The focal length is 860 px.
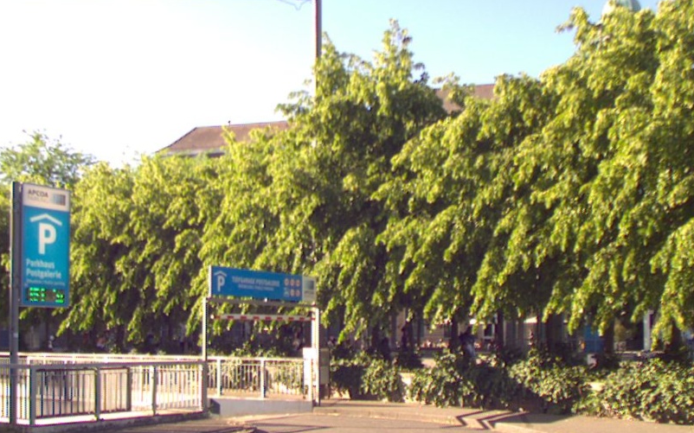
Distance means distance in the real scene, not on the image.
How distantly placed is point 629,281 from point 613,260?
746mm

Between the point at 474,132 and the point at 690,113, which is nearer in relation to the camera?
the point at 690,113

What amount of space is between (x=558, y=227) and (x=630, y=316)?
4116 mm

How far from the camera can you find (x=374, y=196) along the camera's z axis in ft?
66.7

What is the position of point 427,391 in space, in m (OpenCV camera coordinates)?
(1.70, 3.63, 18.47)

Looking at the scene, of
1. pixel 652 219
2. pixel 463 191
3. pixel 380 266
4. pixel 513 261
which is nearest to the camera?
pixel 652 219

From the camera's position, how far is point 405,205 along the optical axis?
1951cm

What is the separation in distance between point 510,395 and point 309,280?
16.1 ft

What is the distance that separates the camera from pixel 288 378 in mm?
22602

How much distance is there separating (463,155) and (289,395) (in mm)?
8502

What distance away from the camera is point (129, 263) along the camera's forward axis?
2729 centimetres

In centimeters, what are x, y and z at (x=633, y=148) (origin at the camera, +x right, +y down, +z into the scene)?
(418, -94, 1366)

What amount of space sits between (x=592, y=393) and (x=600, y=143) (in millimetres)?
4349

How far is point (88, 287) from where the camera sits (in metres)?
28.1

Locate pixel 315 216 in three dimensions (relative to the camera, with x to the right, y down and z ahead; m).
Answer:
(-0.76, 0.01, 20.05)

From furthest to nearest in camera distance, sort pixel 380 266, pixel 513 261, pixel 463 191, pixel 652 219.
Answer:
pixel 380 266, pixel 463 191, pixel 513 261, pixel 652 219

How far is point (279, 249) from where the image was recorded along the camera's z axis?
21.2 m

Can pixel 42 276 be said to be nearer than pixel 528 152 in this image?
Yes

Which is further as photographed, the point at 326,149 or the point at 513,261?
the point at 326,149

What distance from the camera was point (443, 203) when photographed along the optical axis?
18.8 metres

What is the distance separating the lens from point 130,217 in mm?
26851

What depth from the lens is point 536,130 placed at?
55.7 feet

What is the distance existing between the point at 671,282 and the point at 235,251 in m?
11.8
